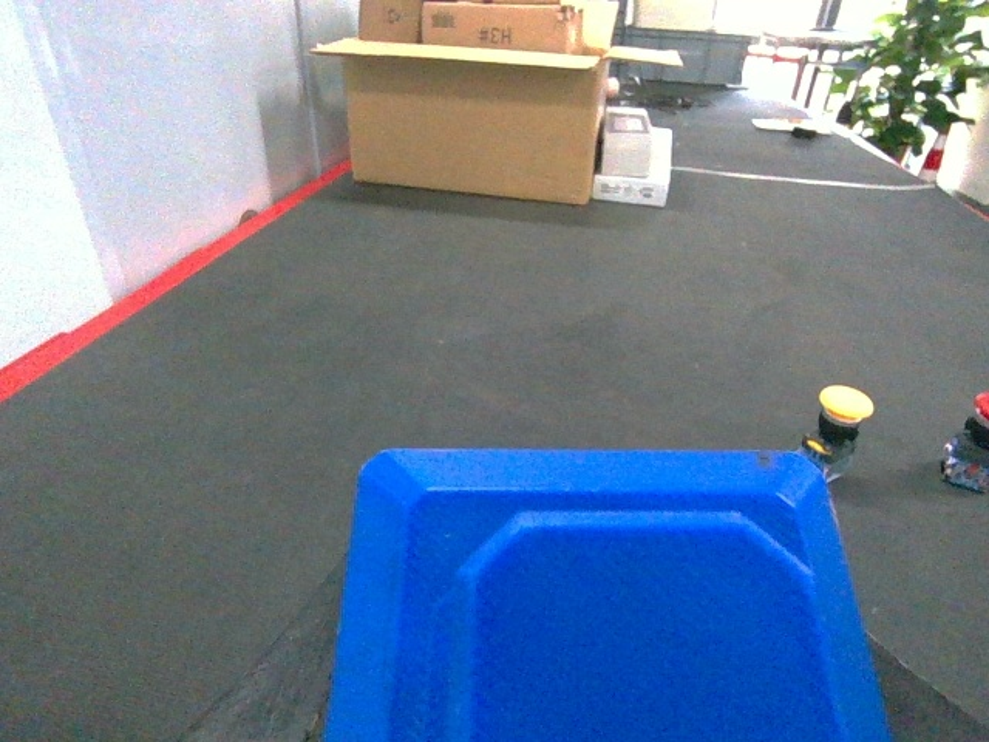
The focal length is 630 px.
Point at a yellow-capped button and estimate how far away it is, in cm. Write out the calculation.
Location: (850, 405)
Opposite edges: (821, 404), (872, 404)
Size in the image = 872 - 821 = 51 px
True size: about 3.8 cm
Depth = focal length * true size / size in the image = 630 * 3.8 / 51 = 46.9 cm
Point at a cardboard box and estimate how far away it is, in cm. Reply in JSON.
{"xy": [516, 34], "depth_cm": 104.4}
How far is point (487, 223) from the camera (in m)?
1.055
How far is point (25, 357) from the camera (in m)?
0.650
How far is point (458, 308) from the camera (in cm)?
78.6
